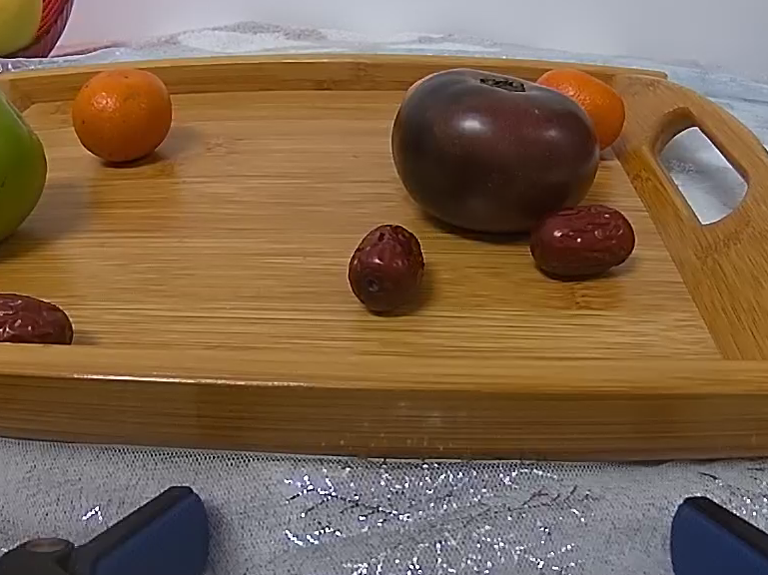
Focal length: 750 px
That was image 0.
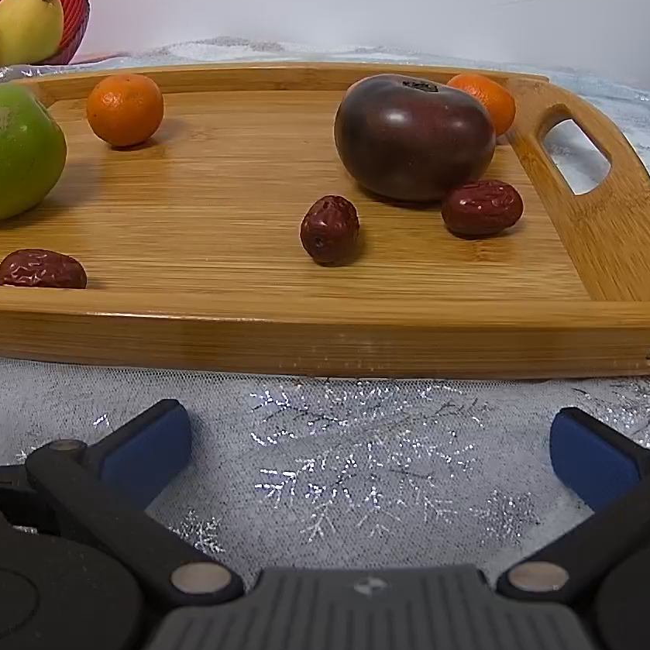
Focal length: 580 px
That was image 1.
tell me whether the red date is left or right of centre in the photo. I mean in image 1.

right

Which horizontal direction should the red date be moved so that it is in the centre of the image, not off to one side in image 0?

right

